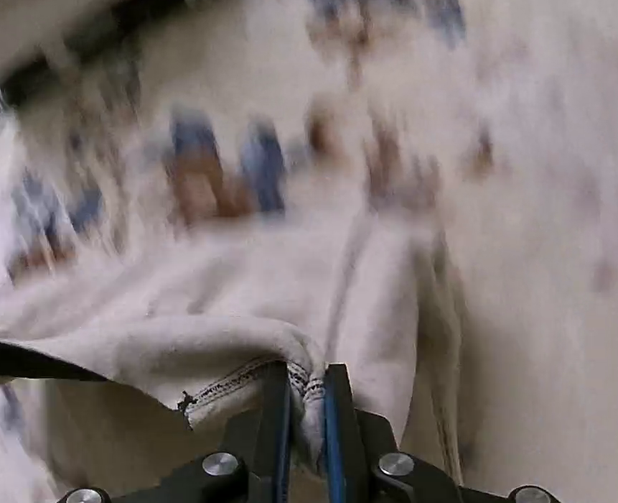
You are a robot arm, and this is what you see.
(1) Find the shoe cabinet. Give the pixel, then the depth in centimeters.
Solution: I don't see any shoe cabinet in this image.
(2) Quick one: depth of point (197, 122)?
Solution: Point (197, 122) sits about 33.4 cm away.
